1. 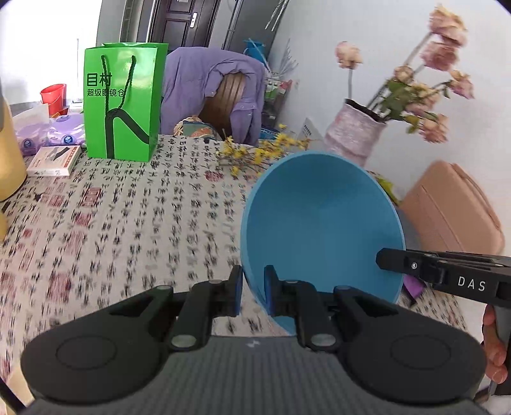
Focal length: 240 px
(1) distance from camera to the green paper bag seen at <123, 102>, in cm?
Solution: about 40.6 cm
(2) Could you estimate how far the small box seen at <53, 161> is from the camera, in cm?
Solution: about 40.7 cm
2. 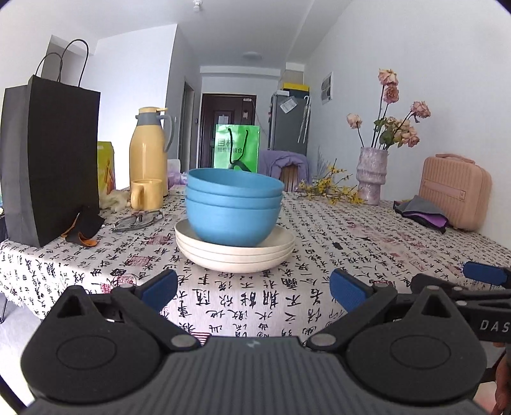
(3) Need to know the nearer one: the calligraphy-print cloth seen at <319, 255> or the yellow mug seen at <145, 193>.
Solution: the calligraphy-print cloth
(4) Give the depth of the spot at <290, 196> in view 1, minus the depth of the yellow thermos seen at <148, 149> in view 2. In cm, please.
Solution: -51.5 cm
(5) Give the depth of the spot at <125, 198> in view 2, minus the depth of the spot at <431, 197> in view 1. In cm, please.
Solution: 13.2 cm
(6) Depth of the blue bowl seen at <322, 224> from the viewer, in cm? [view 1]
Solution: about 21.8 cm
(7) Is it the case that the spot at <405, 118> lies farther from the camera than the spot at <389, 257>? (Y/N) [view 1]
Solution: Y
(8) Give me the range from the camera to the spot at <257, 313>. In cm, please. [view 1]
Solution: about 35.4 cm
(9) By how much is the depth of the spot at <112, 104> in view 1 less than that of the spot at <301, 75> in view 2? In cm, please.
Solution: 326.1 cm
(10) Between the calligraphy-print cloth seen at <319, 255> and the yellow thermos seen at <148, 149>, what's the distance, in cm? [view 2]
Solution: about 62.6 cm
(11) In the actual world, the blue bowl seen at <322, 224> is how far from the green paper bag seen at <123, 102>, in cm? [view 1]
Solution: about 45.6 cm
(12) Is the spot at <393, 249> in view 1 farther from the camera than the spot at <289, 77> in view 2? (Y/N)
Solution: N
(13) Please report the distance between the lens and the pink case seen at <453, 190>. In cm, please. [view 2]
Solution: about 62.6 cm
